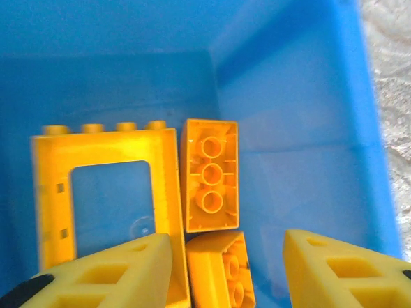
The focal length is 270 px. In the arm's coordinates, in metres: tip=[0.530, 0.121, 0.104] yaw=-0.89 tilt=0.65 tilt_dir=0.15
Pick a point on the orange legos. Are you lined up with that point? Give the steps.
Orange legos: at (210, 175)
Spot straight below the gripper: (186, 216)
Error right in the image ≈ 0.014 m
Error up in the image ≈ 0.022 m
Image right, in the arm's axes = (cos(yaw), sin(yaw)) = (cos(-0.89), sin(-0.89)) = (0.629, -0.777)
Image up, in the arm's axes = (-sin(yaw), cos(yaw)) = (0.777, 0.629)
Move = error right × image right + error up × image up = 0.014 × (0.629, -0.777) + 0.022 × (0.777, 0.629) = (0.026, 0.003) m
New position = tip + move = (0.530, 0.121) + (0.026, 0.003) = (0.556, 0.124) m
Length of the move = √(0.026² + 0.003²) = 0.026 m
Lined up (within 0.02 m)? 0.026 ≥ 0.02, so no
